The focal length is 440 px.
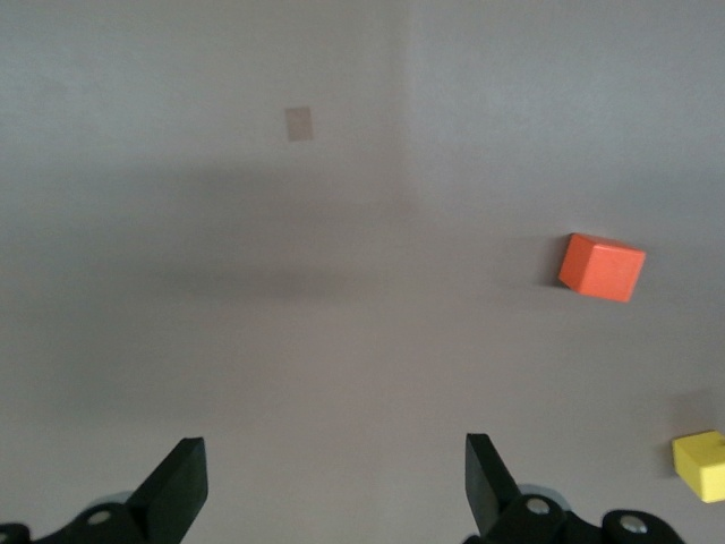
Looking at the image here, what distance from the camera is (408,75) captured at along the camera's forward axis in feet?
1.287

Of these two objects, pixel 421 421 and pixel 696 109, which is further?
pixel 421 421

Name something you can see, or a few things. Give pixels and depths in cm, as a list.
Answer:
- yellow cube [702,465]: 46.6 cm
- orange cube [600,269]: 39.6 cm

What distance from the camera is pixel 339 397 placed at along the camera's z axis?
19.53 inches

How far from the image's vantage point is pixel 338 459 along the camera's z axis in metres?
0.523

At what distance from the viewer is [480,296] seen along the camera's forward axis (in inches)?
17.97

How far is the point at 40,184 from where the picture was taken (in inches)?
16.77

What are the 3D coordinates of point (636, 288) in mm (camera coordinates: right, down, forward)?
(280, 12, 452)

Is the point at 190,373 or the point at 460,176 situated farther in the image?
the point at 190,373

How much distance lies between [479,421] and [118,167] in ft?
1.529

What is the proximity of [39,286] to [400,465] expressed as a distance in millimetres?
447

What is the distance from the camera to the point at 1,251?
448mm

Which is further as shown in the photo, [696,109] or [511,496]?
[696,109]

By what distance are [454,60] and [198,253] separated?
30.6 cm

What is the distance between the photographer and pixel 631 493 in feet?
1.749

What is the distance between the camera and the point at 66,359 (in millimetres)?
486

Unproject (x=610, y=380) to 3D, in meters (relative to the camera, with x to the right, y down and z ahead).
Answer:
(0.271, 0.115, 0.485)

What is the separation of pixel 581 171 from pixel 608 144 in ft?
0.109
